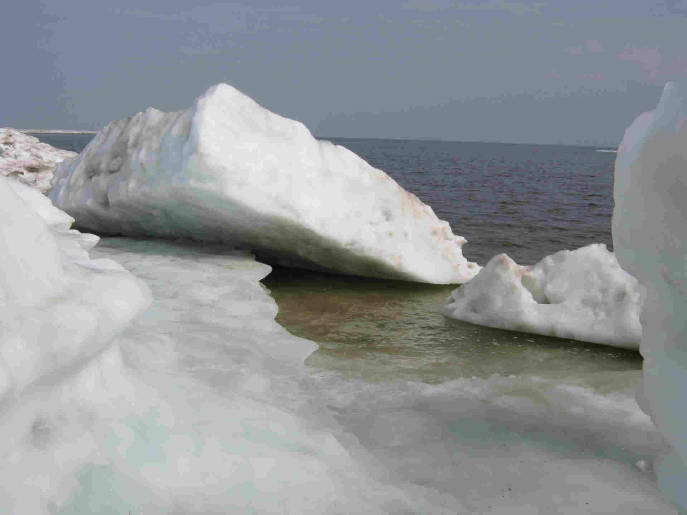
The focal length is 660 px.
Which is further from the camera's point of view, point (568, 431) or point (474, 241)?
point (474, 241)

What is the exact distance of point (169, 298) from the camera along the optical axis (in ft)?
13.7

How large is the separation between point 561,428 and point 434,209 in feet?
34.4

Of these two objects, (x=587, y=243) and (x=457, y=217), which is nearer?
(x=587, y=243)

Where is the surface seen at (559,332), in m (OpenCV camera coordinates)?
(1.35, 0.47, 4.14)

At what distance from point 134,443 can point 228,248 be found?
402cm

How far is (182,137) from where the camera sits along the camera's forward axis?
16.4 feet

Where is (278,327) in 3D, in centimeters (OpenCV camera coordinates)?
(-38, 41, 384)

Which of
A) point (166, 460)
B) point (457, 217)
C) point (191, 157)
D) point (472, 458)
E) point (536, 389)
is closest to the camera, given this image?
point (166, 460)

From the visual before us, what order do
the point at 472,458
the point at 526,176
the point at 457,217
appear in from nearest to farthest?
the point at 472,458
the point at 457,217
the point at 526,176

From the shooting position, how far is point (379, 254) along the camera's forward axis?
5.29m

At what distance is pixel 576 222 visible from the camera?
11.7 metres

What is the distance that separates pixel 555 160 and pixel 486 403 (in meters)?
57.9

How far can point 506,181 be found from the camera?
2314 cm

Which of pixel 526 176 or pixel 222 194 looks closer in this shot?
pixel 222 194

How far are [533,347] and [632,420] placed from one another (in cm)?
128

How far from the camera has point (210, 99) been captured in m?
5.02

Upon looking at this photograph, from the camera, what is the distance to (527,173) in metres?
29.8

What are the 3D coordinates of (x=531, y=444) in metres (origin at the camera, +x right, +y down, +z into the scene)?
(0.69, 0.69, 2.44)

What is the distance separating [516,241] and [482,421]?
22.0ft

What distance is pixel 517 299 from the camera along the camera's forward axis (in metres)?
4.31

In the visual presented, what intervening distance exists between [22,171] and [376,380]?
33.0 feet

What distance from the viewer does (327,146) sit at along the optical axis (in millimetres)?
5465
